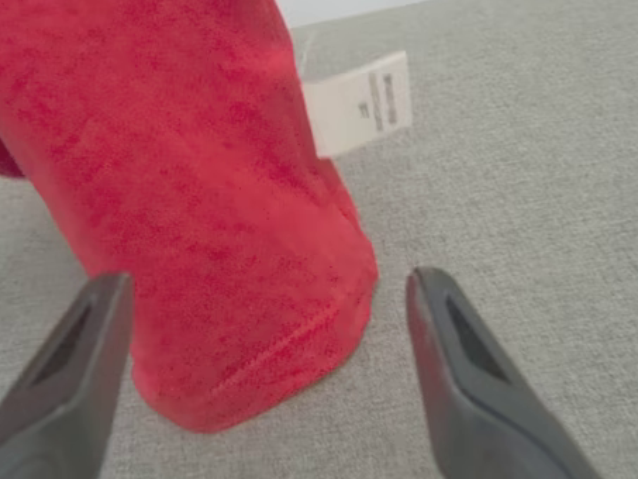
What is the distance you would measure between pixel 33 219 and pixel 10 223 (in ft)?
0.037

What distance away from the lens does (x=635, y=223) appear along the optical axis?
0.826 ft

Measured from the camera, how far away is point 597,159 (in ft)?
0.932

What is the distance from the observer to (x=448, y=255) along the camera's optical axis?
25.3 centimetres

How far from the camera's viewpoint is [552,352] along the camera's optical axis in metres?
0.215

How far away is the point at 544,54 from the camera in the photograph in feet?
1.203

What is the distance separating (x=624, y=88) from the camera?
12.80 inches

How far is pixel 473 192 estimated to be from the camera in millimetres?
278

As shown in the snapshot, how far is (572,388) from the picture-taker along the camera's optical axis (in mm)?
205

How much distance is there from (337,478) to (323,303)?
2.11 inches

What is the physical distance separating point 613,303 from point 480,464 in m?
0.163

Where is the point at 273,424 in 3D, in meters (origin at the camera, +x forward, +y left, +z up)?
(0.212, 0.014, -0.058)

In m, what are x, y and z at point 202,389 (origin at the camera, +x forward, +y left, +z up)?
(0.210, 0.036, -0.046)

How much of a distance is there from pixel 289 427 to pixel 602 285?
0.374 feet

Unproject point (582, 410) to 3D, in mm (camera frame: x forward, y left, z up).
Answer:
(200, -76, -49)

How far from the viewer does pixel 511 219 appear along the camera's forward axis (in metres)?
0.262

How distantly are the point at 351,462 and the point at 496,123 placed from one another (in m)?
0.180
